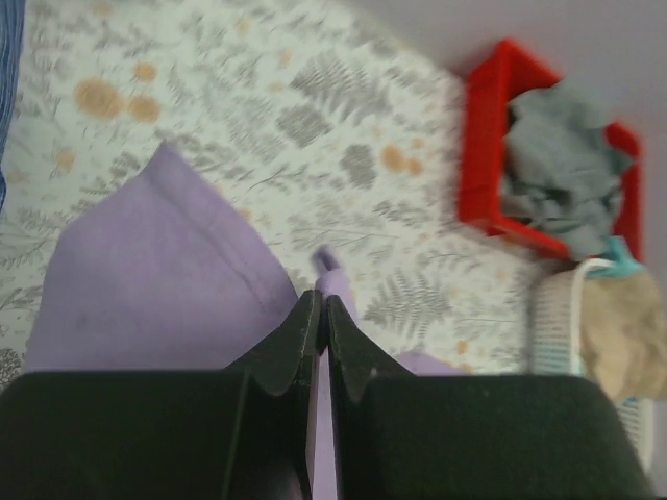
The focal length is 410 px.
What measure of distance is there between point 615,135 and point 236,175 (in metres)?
0.74

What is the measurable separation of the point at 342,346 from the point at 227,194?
370 mm

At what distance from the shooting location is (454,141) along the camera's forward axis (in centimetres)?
63.4

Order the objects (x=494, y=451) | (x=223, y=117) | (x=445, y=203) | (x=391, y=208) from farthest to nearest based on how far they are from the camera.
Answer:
(x=445, y=203)
(x=391, y=208)
(x=223, y=117)
(x=494, y=451)

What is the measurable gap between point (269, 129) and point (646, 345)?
0.73 m

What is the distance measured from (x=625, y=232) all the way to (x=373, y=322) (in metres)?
0.59

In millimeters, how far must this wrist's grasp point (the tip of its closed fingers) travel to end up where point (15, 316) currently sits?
316

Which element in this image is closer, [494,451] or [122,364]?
[494,451]

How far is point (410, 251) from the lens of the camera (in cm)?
56.3

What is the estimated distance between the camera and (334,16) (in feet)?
1.76

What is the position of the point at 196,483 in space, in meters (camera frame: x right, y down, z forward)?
(-0.009, 0.016, 0.028)

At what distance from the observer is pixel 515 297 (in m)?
0.67

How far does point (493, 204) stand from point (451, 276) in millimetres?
119

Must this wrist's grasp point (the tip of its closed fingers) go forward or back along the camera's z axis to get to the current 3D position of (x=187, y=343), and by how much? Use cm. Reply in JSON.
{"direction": "forward", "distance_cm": 3.4}

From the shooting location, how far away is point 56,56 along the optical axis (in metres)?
0.37

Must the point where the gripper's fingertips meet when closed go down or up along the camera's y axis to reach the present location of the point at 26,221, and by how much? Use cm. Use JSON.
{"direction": "up", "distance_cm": 4.6}

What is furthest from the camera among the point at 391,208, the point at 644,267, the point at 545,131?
the point at 644,267

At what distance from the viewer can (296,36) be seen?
50.3cm

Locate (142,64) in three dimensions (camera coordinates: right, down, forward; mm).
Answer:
(-184, -190, 406)

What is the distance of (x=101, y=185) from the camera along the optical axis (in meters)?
0.38

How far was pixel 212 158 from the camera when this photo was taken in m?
0.43

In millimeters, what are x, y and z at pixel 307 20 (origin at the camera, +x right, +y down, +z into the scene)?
(-22, -296, 514)

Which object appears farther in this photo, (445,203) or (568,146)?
(568,146)

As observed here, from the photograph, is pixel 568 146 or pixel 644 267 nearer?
pixel 568 146

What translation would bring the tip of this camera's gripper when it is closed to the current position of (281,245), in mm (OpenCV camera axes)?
(-48, -28, 315)

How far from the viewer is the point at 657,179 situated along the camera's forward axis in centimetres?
77.8

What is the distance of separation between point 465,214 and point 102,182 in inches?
18.69
